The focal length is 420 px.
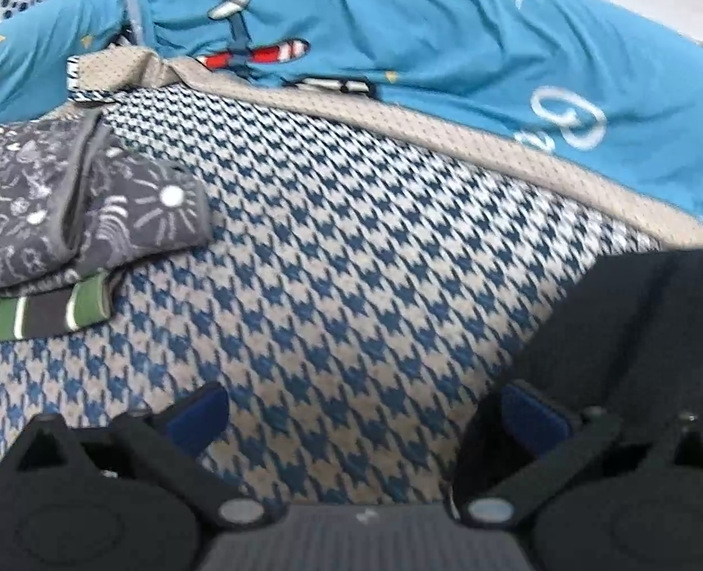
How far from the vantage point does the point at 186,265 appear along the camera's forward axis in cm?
29.3

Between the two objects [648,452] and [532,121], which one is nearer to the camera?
[648,452]

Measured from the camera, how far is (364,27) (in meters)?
0.37

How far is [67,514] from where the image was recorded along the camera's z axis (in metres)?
0.05

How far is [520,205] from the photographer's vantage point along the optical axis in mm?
331

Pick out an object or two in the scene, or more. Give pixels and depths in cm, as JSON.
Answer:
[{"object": "houndstooth blanket", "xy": [356, 293], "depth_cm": 27.7}, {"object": "folded grey patterned garment", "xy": [34, 203], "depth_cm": 24.3}, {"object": "blue printed cover", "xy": [413, 38], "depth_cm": 36.1}]

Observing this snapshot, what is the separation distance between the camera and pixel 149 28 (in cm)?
47.4

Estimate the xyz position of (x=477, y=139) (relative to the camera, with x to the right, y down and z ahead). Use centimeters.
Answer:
(11.7, -13.6, 36.4)

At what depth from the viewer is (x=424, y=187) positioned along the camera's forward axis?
34.3cm

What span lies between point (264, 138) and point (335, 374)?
255mm

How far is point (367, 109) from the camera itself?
0.40 meters

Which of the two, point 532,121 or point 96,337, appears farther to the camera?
point 532,121

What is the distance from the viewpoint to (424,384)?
0.779 ft

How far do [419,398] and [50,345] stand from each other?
25.1 cm

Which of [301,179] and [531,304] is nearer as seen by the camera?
[531,304]

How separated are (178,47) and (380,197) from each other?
1.320ft

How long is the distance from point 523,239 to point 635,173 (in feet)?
0.49

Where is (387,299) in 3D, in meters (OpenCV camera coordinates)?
(0.024, 0.009, 0.274)
